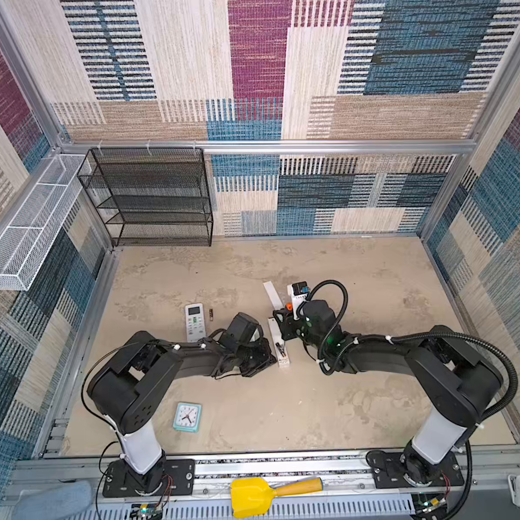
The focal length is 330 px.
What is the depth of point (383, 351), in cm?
58.9
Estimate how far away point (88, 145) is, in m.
0.934
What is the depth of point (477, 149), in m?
0.988
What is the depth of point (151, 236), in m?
1.243
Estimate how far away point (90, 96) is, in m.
0.863
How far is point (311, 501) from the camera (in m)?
0.720
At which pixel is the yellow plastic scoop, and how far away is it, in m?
(251, 498), 0.712 m
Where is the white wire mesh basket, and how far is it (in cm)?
(11, 265), 70.9 cm
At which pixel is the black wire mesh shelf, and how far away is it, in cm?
(144, 196), 112.9 cm
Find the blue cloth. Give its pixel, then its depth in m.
(55, 501), 0.685 m
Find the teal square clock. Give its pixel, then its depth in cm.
(187, 415), 81.5 cm
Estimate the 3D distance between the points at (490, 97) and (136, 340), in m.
1.071
